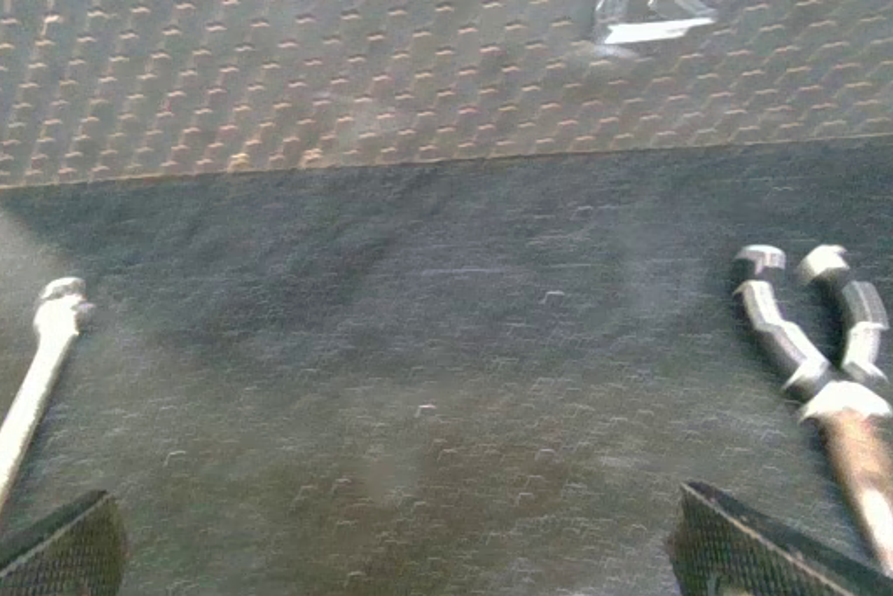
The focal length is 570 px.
Q1. Splitting the picture with one vertical line so the pliers at pixel (837,401) and the wrench at pixel (11,436) land on different sides, which side gets the pliers at pixel (837,401): right or left?
A1. right

Q2. In a mirror-image copy of the picture, is the pliers at pixel (837,401) farther left than the wrench at pixel (11,436)?
A2. yes

